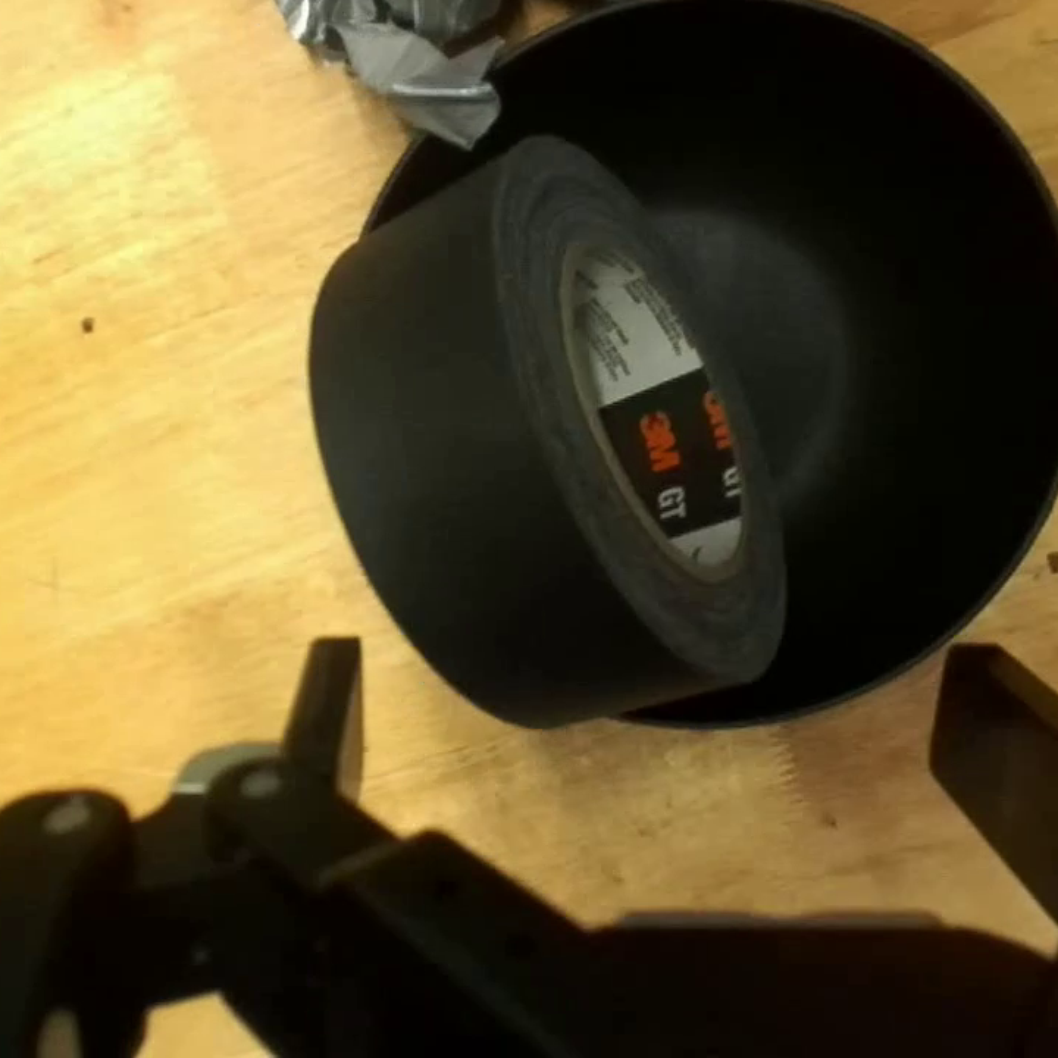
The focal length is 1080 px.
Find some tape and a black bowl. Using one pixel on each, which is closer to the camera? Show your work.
Tape: pixel (537, 428), depth ~ 18.6 cm
Black bowl: pixel (836, 181), depth ~ 28.8 cm
Comparison: 18.6 < 28.8
Answer: tape
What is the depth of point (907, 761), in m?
0.328
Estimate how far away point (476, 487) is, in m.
0.194
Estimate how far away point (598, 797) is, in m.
0.340
